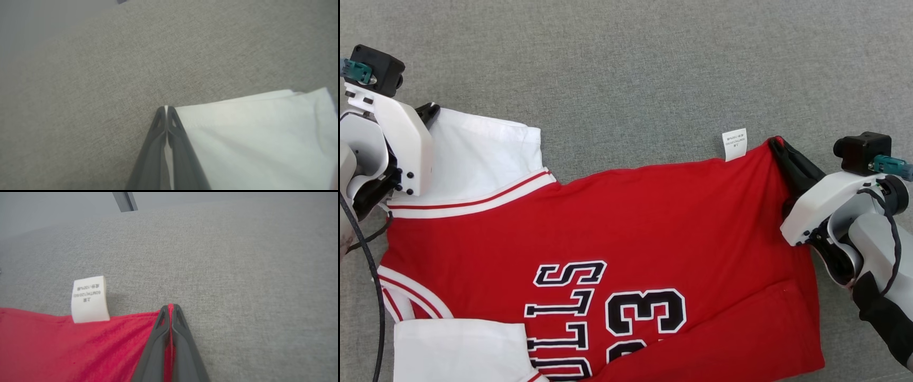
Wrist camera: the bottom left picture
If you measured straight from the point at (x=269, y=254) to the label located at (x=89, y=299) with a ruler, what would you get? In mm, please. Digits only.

145

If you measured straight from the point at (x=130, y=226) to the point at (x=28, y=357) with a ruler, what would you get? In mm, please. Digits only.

173

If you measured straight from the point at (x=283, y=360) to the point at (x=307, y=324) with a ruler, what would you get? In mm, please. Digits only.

29

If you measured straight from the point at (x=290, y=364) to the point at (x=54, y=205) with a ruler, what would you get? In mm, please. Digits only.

807

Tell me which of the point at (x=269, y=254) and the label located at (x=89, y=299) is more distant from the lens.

point at (x=269, y=254)

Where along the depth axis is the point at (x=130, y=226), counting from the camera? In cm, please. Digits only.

17.8

